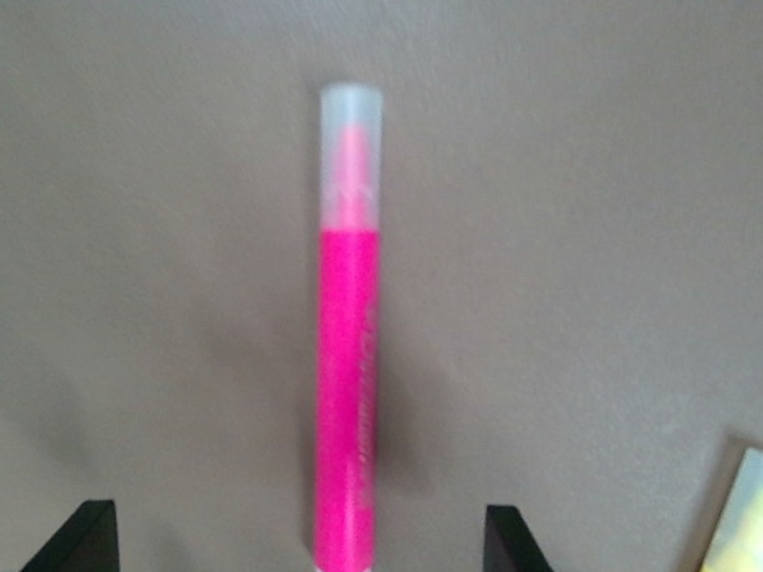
Find the left/right offset of the yellow pen seen at (745, 540) relative to the tips of the gripper.
[A] 12 cm right [B] 12 cm left
[A] 12 cm right

What depth does the camera see the yellow pen seen at (745, 540) at?
[A] 5 cm [B] 9 cm [C] 2 cm [D] 17 cm
[D] 17 cm

From the wrist camera view, how far is the magenta-pink pen seen at (348, 411) from the fingertips?
[A] 2 cm [B] 3 cm
[B] 3 cm

